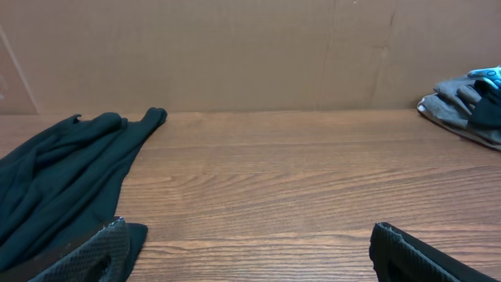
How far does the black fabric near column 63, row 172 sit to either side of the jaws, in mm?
About 284 mm left, I think.

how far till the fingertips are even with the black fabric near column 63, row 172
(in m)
Something like 0.250 m.

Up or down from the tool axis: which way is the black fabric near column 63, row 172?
Shift down.

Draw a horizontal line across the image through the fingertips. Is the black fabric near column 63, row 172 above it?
Yes.

